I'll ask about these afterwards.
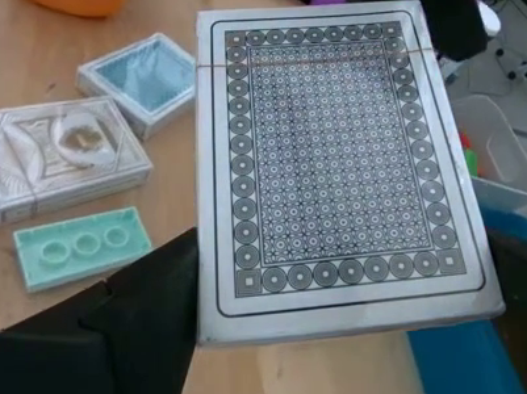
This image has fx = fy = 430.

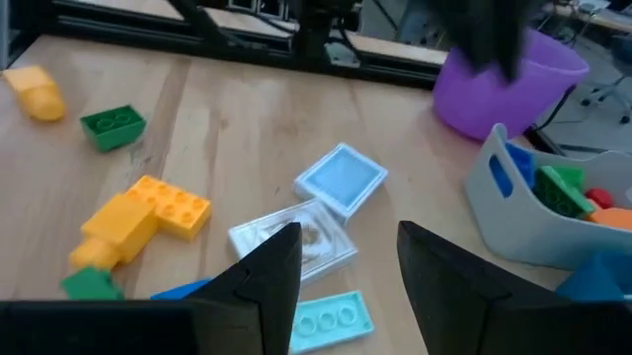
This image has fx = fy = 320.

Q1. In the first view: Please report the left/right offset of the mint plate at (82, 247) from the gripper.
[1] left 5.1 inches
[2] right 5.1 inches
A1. [1]

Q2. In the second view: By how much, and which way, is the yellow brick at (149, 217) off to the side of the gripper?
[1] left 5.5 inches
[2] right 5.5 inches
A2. [1]

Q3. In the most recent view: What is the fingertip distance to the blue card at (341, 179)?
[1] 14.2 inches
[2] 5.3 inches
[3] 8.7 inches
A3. [3]

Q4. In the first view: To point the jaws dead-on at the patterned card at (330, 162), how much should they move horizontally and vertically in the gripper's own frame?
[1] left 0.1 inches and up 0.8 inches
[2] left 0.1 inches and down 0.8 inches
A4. [1]

